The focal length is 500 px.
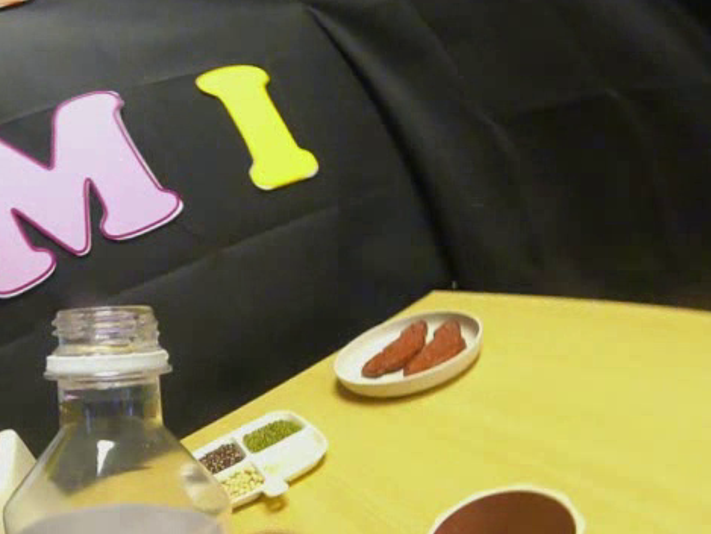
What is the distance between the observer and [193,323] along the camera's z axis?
74.9 centimetres

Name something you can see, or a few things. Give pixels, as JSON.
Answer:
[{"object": "yellow wooden table", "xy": [666, 433]}]

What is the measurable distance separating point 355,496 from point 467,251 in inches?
34.96

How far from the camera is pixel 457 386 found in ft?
1.89

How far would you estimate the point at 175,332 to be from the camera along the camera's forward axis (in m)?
0.73

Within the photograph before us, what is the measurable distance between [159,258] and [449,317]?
0.46m

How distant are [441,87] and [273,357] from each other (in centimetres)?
80.5

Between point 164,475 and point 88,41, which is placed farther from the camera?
point 88,41

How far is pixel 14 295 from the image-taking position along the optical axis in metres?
0.59

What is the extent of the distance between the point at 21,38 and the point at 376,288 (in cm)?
87.4

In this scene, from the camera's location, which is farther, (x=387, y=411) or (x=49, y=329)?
(x=49, y=329)

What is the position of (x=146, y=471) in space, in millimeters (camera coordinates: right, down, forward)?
(-44, 51, 92)

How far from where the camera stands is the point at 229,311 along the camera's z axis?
2.606 ft

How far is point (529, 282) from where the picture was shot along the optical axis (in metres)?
1.14

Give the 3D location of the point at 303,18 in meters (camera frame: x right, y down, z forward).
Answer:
(-0.041, -0.715, 1.118)

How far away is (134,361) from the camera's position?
99mm

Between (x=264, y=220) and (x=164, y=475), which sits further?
(x=264, y=220)

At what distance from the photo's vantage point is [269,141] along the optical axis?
0.93m
